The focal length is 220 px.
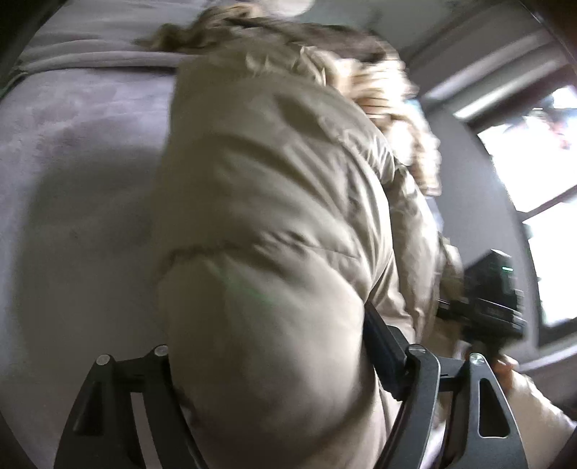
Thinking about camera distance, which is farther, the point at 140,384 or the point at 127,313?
the point at 127,313

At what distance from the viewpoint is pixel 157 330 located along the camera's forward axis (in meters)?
0.17

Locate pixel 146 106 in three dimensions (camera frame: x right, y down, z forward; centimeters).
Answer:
(-20.4, -19.8, 22.2)

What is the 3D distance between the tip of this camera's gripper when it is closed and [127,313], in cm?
14.9

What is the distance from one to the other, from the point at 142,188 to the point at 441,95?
1559 mm

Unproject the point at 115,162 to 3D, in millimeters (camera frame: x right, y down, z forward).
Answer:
(-193, -93, 178)

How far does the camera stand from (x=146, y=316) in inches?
6.46

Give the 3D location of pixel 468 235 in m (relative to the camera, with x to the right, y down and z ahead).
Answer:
(1.016, -0.060, 0.969)

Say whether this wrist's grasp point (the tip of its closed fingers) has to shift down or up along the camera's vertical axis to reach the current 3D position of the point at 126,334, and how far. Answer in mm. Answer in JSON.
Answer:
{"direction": "down", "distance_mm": 43}

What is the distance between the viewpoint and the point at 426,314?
157 millimetres

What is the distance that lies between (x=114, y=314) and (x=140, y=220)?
0.313 ft

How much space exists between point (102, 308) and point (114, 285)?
0.03 meters

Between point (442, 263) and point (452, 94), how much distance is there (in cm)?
145.6

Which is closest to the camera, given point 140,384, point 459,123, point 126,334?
point 140,384

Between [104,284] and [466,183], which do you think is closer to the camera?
[104,284]

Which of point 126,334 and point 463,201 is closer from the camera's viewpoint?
point 126,334

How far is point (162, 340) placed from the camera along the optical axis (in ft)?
0.55

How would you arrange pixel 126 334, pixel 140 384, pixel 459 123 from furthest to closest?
pixel 459 123 → pixel 126 334 → pixel 140 384

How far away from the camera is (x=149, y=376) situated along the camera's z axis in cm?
5.7

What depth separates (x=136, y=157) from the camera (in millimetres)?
196

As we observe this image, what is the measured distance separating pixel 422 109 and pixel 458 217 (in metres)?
0.72

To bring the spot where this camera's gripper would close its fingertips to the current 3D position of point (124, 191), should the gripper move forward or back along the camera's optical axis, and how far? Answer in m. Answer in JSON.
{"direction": "forward", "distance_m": 0.048}

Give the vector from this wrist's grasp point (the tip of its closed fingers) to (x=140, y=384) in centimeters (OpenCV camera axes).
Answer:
(-5.5, 1.6, -7.4)

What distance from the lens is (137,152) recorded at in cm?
19.9

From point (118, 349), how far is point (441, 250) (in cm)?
30.5

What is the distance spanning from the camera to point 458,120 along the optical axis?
88.9 centimetres

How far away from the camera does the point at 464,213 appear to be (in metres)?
0.98
